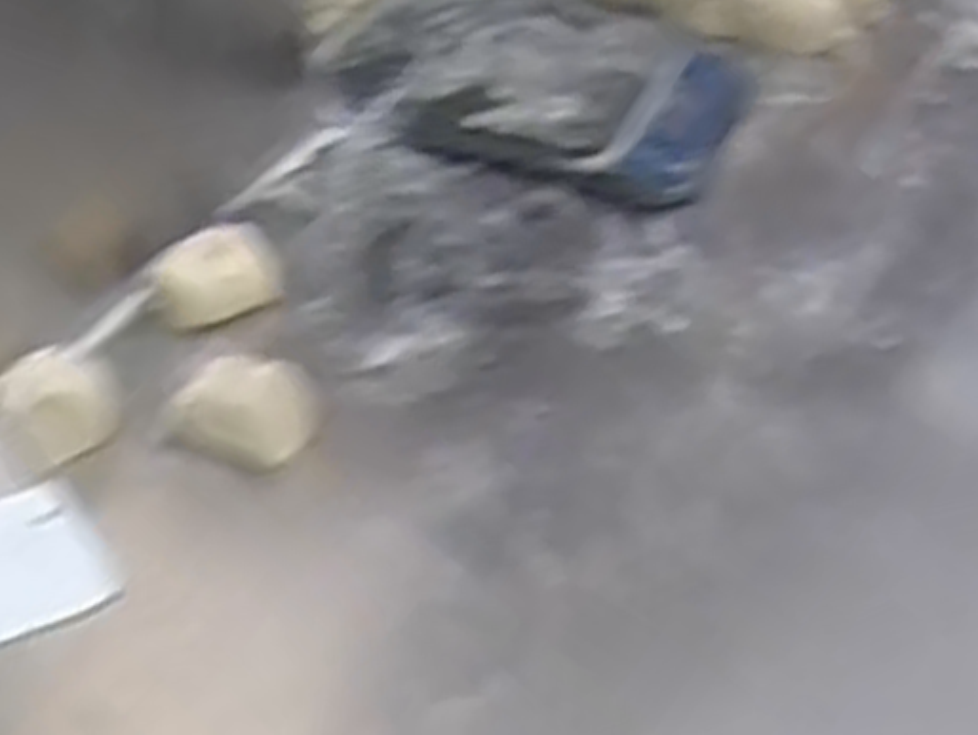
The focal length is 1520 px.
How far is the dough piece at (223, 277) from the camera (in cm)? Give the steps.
Opposite edges: (153, 301), (277, 254)
Physical span: about 7.6 cm
Apparent span = sqrt((277 - 153)^2 + (301 - 254)^2) = 133 px
Distance from the camera = focal length * physical span / apparent span = 1520 * 7.6 / 133 = 86.9 cm
